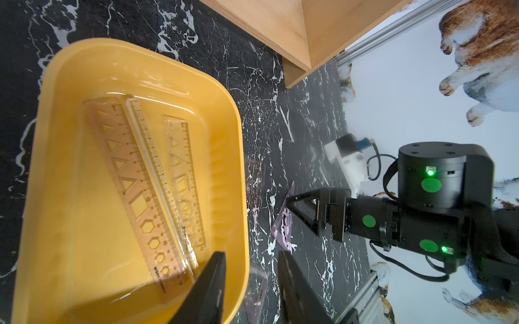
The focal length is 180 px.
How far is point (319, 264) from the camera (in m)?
0.397
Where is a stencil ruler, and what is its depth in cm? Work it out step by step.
Position in the image: (116, 116)
Endpoints: (108, 97), (181, 285)
Span in the image = √((181 − 108)² + (285 − 97)²) = 202 px
Real span ≈ 20.8 cm
Distance from the camera = focal length × real span ÷ span in the image = 180 × 20.8 ÷ 202 = 18.5 cm
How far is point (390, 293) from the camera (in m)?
0.574
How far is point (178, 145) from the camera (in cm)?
22.9
